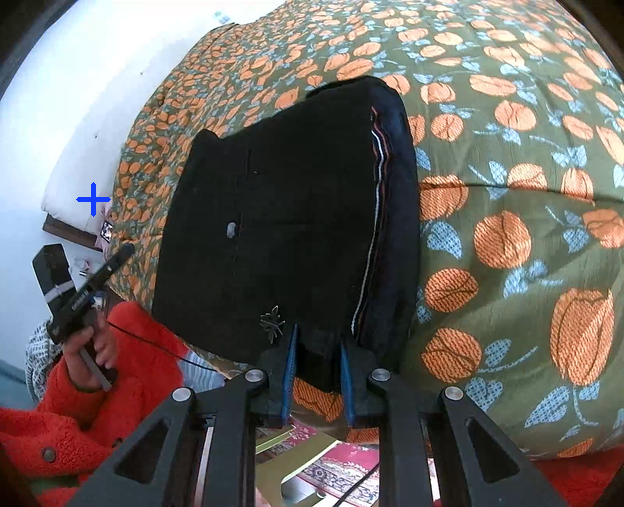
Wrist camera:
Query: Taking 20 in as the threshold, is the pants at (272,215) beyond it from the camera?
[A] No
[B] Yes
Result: [A]
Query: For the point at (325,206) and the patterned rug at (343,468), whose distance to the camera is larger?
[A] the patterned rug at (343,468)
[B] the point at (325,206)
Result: [A]
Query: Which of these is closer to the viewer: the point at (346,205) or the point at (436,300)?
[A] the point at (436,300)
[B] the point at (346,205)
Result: [A]
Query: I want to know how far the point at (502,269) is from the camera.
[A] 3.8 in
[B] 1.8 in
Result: [A]
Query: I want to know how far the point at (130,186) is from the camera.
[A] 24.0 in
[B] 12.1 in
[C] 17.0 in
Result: [A]
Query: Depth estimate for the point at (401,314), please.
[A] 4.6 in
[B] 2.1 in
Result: [A]
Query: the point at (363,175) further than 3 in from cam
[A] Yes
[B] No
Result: [A]
